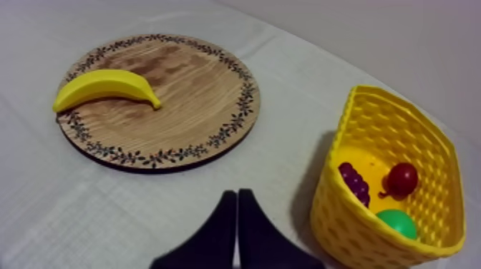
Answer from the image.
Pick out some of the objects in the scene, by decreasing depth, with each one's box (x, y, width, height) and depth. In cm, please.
- round wooden board: [57, 34, 203, 137], 39.1 cm
- yellow plastic basket: [311, 85, 155, 184], 37.4 cm
- red toy fruit: [379, 163, 39, 35], 33.5 cm
- yellow toy banana: [53, 69, 108, 43], 32.2 cm
- green toy fruit: [376, 210, 41, 30], 25.5 cm
- white tablecloth: [0, 0, 481, 269], 23.3 cm

